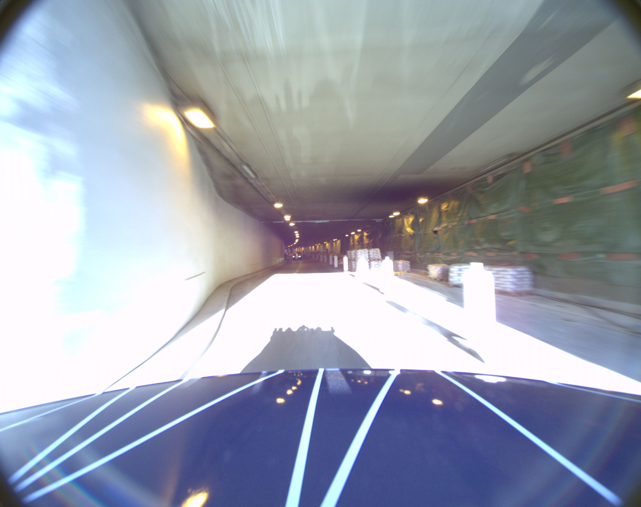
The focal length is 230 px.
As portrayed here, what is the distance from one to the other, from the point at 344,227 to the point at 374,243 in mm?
4015

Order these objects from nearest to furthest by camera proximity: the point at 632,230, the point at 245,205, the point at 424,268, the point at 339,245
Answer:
the point at 632,230 < the point at 245,205 < the point at 424,268 < the point at 339,245

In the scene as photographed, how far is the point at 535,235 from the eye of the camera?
6.85 meters

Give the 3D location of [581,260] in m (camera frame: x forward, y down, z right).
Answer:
(5.66, 0.12, 6.52)

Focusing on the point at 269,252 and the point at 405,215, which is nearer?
the point at 405,215

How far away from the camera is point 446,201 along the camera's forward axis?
1156 centimetres

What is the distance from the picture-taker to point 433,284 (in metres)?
10.5

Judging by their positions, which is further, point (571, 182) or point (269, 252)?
point (269, 252)

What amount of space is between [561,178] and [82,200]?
9.74 m

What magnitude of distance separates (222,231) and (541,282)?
12892mm

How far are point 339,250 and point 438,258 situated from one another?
3645 cm

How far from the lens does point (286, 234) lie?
111 feet

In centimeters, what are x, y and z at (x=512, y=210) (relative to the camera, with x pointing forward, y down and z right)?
(767, -156, 649)

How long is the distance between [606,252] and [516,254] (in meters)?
2.46

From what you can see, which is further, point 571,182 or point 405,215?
point 405,215

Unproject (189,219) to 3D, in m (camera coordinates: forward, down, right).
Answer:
(5.42, -0.87, -3.19)

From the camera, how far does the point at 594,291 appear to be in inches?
210

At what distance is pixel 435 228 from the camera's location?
12.7 meters

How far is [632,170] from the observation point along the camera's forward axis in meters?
4.66

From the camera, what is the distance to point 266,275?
56.2ft

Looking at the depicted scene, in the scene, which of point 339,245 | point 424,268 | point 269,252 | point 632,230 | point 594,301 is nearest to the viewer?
point 632,230

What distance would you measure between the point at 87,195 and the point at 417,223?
50.2 ft

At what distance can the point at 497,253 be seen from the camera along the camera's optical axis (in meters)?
8.35
